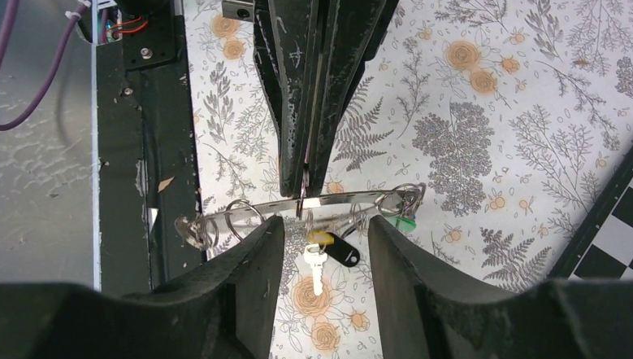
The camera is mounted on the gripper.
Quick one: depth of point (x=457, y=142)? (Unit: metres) It's about 0.389 metres away.
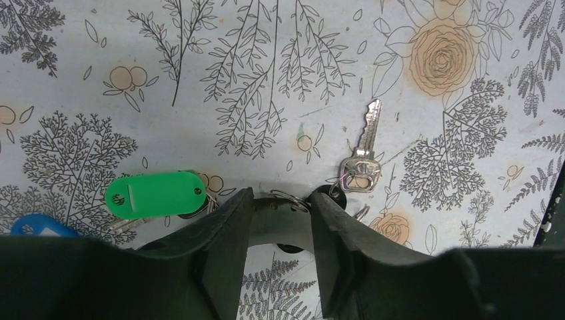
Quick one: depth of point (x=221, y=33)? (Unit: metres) It's about 0.134 metres away.
